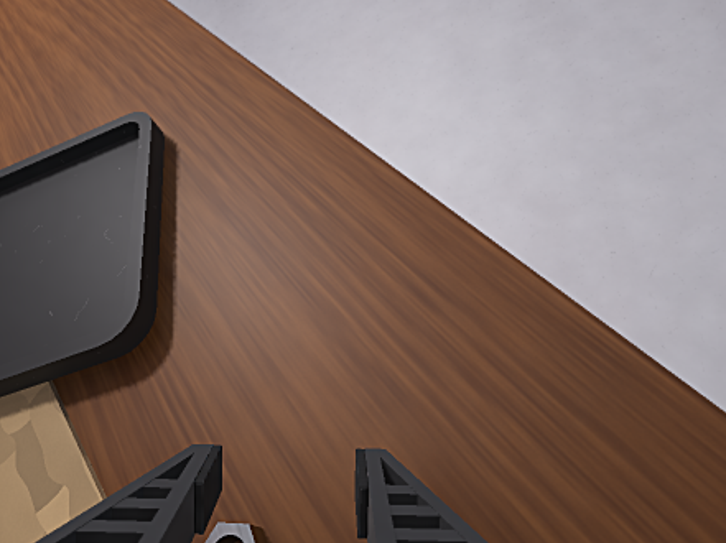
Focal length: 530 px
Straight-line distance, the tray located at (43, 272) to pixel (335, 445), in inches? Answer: Estimated: 6.1 in.
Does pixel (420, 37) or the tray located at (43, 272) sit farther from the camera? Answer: Pixel (420, 37), I'd say.
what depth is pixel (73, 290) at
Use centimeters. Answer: Pixel (73, 290) sits about 20.8 cm away.
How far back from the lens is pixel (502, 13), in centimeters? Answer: 161.4 cm or so.
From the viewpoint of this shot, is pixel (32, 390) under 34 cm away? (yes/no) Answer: Yes
